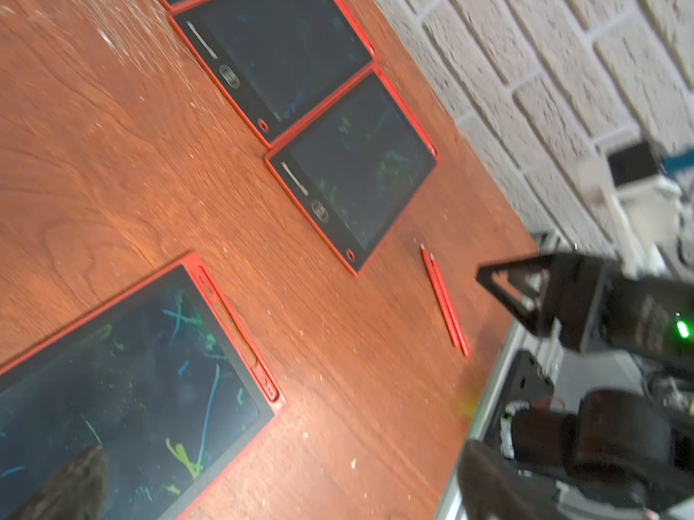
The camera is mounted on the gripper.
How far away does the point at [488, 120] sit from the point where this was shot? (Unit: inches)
Estimated at 21.2 inches.
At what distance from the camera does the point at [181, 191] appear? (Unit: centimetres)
27.6 centimetres.
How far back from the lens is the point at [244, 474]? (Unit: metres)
0.268 metres, roughly.
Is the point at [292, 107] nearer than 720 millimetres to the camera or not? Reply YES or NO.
YES
